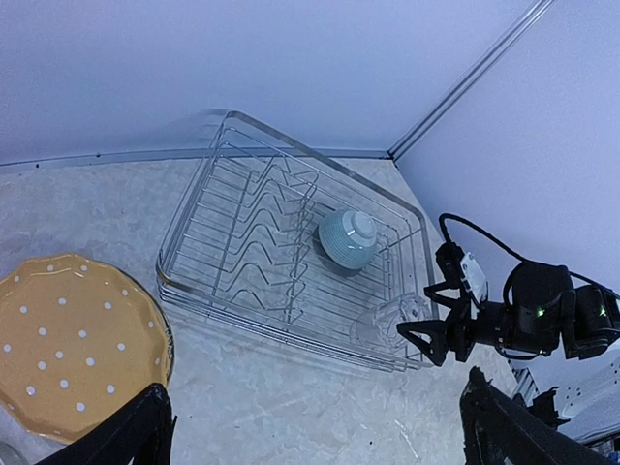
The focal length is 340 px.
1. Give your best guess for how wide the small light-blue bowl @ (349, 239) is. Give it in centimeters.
9.3 centimeters.
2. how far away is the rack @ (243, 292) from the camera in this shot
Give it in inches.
18.5 inches.
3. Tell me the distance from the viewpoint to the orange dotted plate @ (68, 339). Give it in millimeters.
260 millimeters.
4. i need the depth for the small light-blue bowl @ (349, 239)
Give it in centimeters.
54.3 centimeters.
